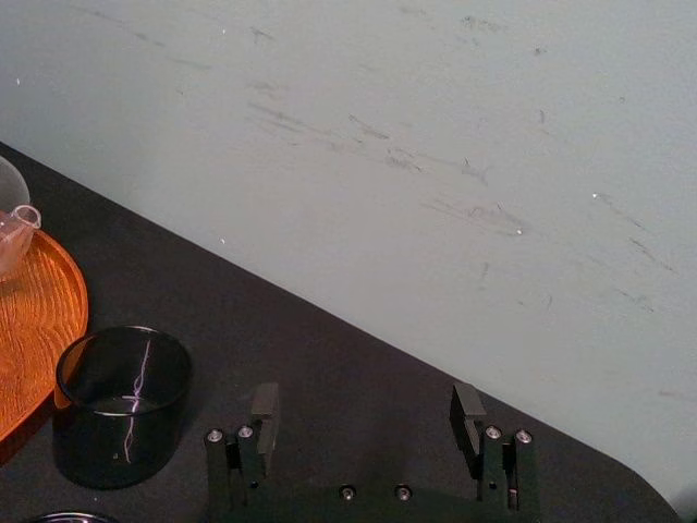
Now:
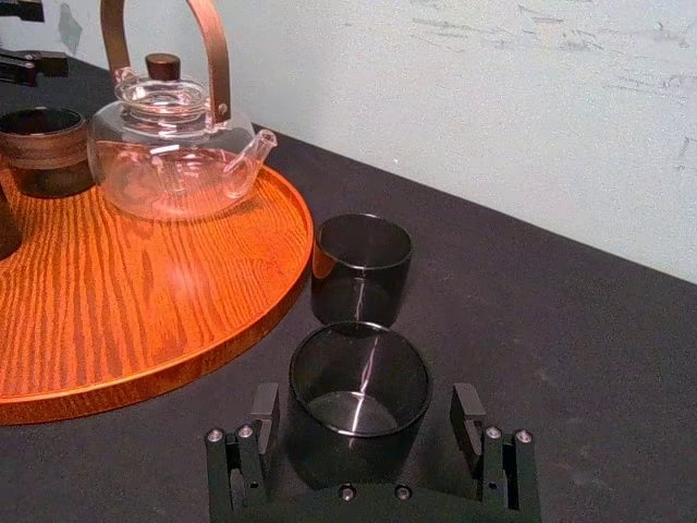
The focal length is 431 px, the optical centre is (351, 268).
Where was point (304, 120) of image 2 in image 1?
[123, 181]
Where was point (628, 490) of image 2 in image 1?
out of view
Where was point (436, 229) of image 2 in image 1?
[250, 328]
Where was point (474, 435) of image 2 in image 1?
on the gripper
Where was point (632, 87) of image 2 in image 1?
[444, 210]
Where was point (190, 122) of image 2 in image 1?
out of view
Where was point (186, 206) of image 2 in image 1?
out of view
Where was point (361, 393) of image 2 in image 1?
out of view
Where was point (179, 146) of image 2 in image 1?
out of view
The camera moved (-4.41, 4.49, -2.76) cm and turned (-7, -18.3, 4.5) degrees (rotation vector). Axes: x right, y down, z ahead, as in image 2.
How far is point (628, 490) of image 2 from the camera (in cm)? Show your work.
Match in image 1: out of view, so can't triangulate
Depth by eye ≈ 22.2 cm
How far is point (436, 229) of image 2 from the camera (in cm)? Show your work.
Match in image 1: (250, 328)
Lens distortion: small
Without the rotation = (250, 328) rotated by (7, 18.3, -4.5) degrees = (393, 276)
Disparity in y = 276 - 229 = 47 px
Pixels from centre = 276 - 268 = 8 px
Depth = (focal length * move down - pixels from centre * move ahead) / disparity = (431 * 4.49 - 8 * (-2.76)) / 47 = (1935.19 - (-22.08)) / 47 = 1957.27 / 47 = 41.6 cm
